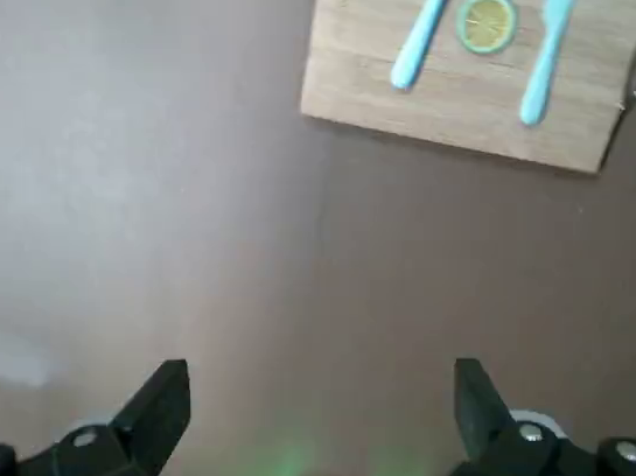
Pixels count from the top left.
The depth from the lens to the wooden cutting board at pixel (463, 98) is 47.6 cm.
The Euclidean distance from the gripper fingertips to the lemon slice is 40.9 cm.
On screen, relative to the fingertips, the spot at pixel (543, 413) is lower.
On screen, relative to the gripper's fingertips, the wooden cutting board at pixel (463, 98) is higher.
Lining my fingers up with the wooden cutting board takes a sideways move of 12.7 cm to the right.
